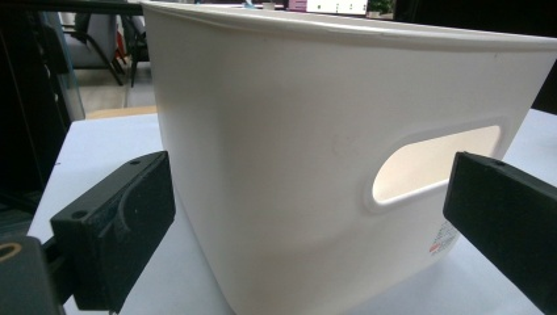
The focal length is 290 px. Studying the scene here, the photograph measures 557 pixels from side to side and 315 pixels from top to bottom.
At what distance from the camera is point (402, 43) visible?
0.243 ft

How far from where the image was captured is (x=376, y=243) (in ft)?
0.470

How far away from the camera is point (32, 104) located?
1.048 m

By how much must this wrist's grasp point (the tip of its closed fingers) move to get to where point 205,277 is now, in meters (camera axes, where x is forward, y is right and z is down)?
(0.083, -0.054, 0.085)

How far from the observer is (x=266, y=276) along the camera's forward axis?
12.3 cm

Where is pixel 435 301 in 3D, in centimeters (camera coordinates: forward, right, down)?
(18.3, 10.1, 9.3)

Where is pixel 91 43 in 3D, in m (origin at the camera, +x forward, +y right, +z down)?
(2.038, -1.351, -0.821)

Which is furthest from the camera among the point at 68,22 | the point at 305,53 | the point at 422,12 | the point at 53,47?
the point at 68,22

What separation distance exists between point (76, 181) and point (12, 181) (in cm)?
125.9

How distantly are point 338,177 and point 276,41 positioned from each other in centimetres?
4.9

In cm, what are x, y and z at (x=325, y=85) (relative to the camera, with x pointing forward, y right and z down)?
(8.3, 1.4, -2.1)

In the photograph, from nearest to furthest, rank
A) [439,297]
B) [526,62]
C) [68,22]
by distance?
[526,62] → [439,297] → [68,22]

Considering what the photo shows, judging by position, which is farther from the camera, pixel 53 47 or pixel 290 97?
pixel 53 47

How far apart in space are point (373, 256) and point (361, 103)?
0.100 meters

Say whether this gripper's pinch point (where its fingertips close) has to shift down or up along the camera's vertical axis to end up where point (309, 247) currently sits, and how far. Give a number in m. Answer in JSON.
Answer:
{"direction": "down", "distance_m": 0.042}

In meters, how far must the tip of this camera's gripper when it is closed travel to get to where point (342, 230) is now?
0.040

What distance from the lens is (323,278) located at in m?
0.138

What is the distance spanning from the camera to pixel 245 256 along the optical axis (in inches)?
4.47

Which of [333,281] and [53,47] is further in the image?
[53,47]

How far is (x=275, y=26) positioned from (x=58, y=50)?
1357mm

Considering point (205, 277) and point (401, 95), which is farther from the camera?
point (205, 277)

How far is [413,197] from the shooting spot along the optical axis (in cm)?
12.8

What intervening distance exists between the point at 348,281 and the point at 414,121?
0.100m

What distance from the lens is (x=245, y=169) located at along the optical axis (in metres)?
0.094

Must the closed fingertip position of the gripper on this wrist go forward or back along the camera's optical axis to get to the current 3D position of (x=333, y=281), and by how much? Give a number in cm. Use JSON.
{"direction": "forward", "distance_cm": 3.7}

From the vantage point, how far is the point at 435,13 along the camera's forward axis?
0.826 meters

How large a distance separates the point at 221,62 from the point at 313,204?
0.185ft
